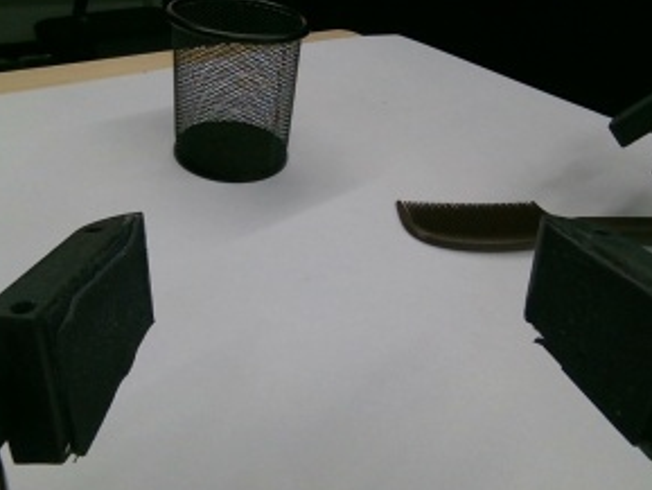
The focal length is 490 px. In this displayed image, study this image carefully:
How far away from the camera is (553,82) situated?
1.210 meters

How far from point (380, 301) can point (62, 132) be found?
0.264 meters

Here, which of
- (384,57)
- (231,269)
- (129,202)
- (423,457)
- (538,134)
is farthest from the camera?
(384,57)

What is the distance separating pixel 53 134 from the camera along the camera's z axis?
0.343 metres

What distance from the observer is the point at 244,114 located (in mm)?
303

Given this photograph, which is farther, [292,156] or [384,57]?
[384,57]

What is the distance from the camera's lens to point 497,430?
0.214 meters

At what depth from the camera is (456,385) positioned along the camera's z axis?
22.9 centimetres

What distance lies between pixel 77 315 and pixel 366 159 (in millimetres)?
337

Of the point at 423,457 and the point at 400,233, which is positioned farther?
the point at 400,233

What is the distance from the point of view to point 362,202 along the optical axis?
340mm

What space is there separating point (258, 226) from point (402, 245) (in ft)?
0.297

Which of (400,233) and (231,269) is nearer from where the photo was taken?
(231,269)

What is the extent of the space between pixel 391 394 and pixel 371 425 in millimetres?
20

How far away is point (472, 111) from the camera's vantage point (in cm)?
50.8

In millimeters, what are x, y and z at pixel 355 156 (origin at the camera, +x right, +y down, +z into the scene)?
(23, -70, 391)

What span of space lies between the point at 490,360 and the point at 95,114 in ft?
1.102

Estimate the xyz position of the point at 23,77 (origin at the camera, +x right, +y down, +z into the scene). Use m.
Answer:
(-0.288, -0.159, 0.449)

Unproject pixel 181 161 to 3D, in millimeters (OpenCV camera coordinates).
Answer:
(-102, -59, 340)

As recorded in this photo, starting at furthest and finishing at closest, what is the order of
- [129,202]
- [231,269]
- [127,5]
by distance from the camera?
[127,5], [129,202], [231,269]

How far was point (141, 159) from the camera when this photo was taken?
0.337 metres

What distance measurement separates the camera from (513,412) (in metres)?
0.223
